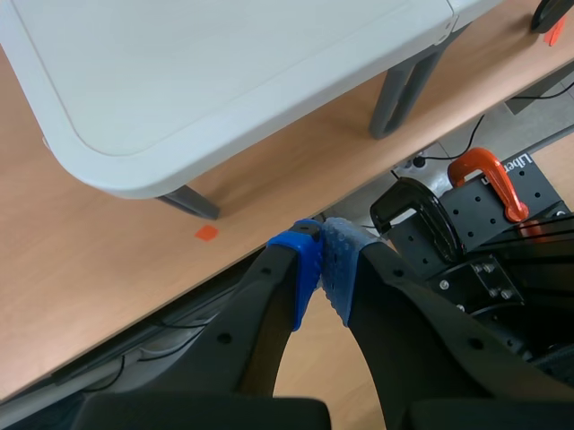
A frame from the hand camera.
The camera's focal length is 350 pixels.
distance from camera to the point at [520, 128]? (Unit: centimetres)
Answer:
119.5 centimetres
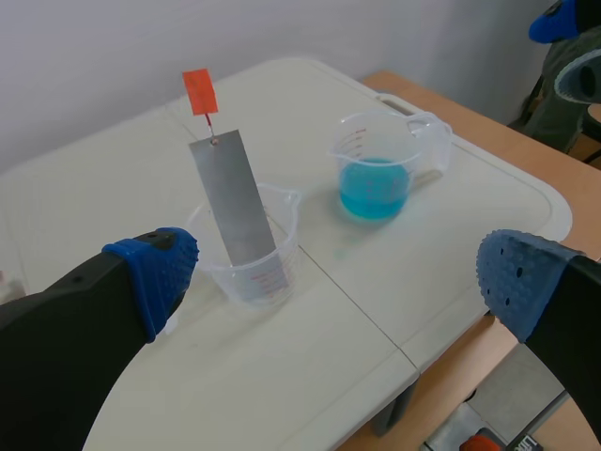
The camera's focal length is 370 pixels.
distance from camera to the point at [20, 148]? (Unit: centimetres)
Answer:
64.6 centimetres
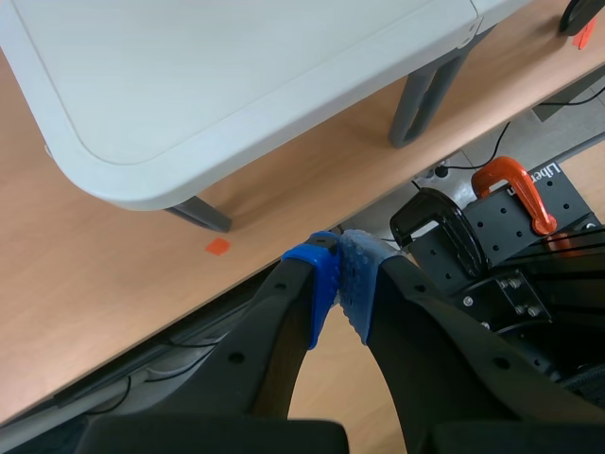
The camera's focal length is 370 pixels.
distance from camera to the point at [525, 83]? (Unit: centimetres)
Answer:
45.2 centimetres
